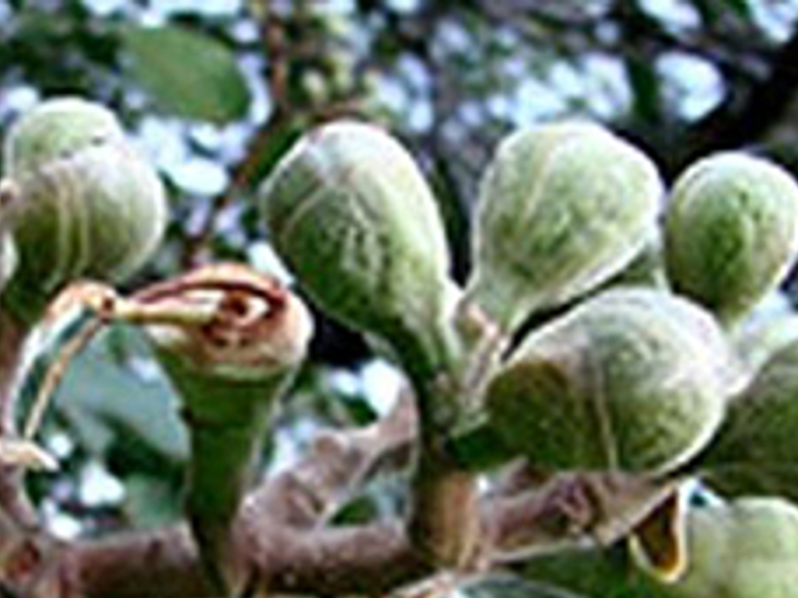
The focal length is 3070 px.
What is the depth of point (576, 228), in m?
0.321
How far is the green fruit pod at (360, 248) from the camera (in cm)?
31.3
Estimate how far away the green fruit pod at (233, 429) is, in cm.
31.9
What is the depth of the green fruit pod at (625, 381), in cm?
29.2
